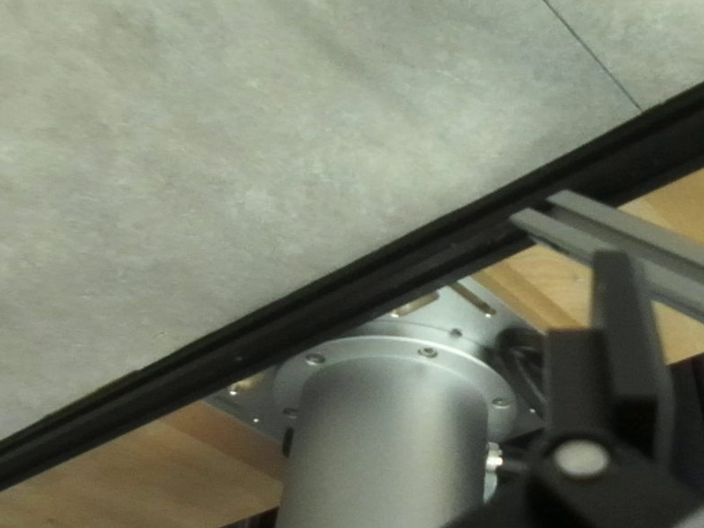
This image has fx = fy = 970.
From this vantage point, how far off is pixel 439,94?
13.7 inches
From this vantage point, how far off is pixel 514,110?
13.7 inches
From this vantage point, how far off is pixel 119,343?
19.9 inches
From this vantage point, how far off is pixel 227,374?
18.8 inches
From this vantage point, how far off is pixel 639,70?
12.8 inches
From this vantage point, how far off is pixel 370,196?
15.5 inches
